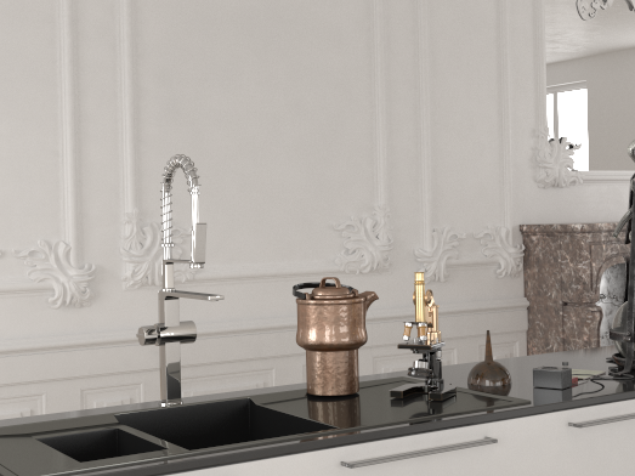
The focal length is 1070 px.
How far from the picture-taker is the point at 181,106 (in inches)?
201

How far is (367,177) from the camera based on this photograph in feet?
18.6

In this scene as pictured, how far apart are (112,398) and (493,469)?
295 centimetres

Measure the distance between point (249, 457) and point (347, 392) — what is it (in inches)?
24.4

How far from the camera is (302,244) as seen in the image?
5476 mm

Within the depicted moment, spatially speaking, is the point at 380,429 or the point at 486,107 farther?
the point at 486,107

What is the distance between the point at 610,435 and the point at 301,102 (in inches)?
129

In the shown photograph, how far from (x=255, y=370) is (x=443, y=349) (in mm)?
1182

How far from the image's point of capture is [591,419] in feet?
8.06

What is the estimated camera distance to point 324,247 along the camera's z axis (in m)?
5.54

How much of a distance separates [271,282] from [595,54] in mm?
2665

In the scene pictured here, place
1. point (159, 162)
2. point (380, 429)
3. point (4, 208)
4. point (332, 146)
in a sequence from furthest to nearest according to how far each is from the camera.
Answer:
point (332, 146) → point (159, 162) → point (4, 208) → point (380, 429)

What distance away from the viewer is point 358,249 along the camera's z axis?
562 cm

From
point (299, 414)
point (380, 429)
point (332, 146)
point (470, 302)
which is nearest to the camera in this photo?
point (380, 429)

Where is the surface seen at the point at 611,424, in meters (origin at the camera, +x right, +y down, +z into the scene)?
(0.68, 0.43, 2.49)

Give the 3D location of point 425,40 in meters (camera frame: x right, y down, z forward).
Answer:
(0.59, -1.08, 5.85)

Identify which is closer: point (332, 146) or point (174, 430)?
point (174, 430)

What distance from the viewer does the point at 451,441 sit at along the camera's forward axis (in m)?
2.24

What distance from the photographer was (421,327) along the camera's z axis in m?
2.48

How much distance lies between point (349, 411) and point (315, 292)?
33cm

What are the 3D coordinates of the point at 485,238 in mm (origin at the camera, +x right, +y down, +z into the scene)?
(954, 3, 6098)

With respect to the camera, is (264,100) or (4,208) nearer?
(4,208)

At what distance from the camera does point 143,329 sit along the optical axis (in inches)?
97.2
